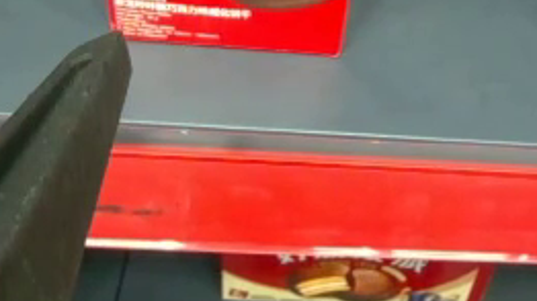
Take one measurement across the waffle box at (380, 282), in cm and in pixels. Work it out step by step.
True size ≈ 27.3 cm
Endpoints: (221, 274), (485, 288)
Size in the image = √((485 - 221)² + (288 - 274)²) = 264 px
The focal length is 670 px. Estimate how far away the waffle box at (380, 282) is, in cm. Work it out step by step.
Depth = focal length × true size / size in the image = 670 × 27.3 / 264 = 69.3 cm
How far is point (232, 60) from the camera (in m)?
0.309
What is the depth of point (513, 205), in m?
0.286
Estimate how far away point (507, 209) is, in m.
0.287
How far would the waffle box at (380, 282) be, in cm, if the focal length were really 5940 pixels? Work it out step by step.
Depth = focal length × true size / size in the image = 5940 × 27.3 / 264 = 614.2 cm
